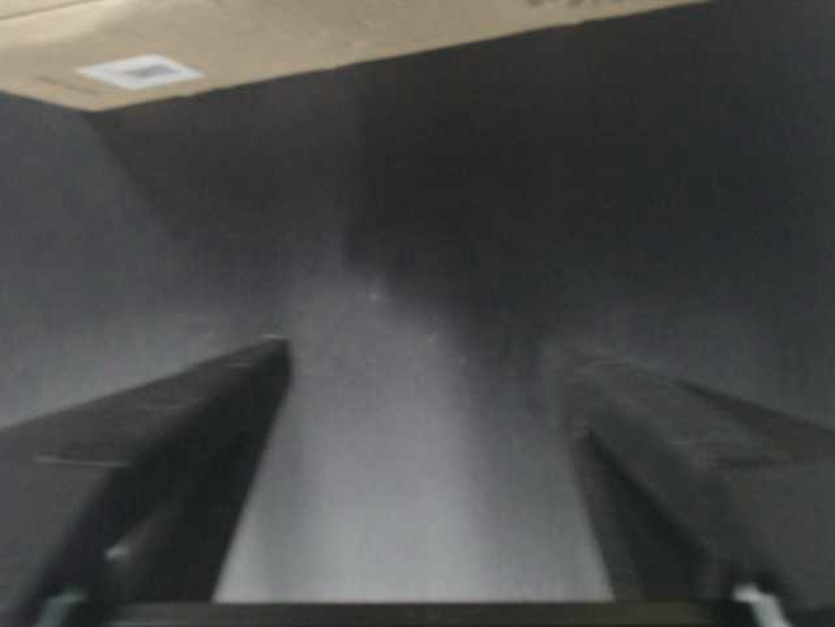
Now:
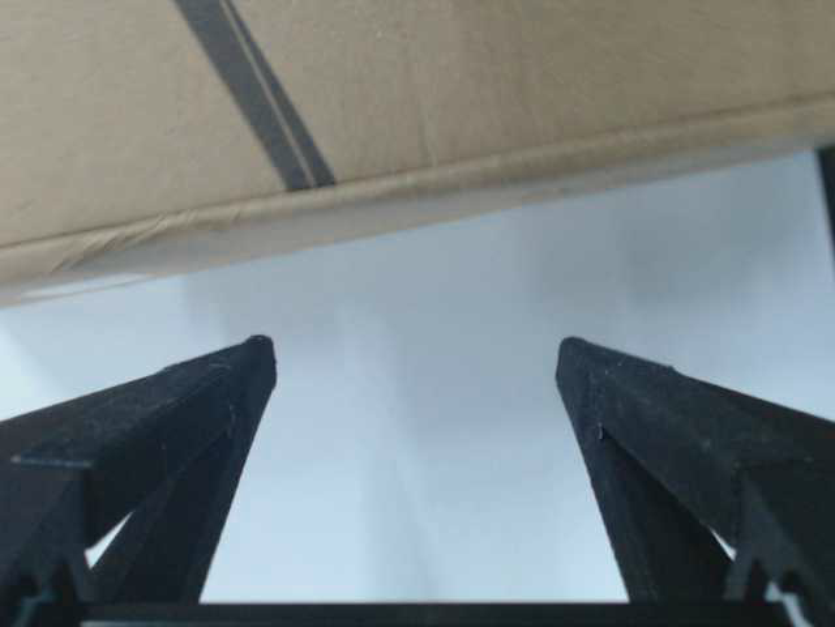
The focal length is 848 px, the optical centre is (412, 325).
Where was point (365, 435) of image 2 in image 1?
out of view
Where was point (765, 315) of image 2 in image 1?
out of view
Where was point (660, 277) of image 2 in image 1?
out of view
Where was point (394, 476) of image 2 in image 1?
out of view
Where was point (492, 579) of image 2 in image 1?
out of view
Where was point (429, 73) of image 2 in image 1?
out of view
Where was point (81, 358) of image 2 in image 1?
out of view
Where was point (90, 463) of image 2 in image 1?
on the gripper
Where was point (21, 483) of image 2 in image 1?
on the gripper
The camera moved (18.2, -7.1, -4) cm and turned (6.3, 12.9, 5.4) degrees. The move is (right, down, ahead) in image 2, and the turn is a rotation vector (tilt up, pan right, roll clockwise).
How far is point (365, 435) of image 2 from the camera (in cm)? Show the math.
Match in image 1: out of view, so can't triangulate
Estimated depth ≈ 23.5 cm
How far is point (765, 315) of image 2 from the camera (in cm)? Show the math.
Match in image 1: out of view, so can't triangulate
Estimated depth ≈ 25.0 cm
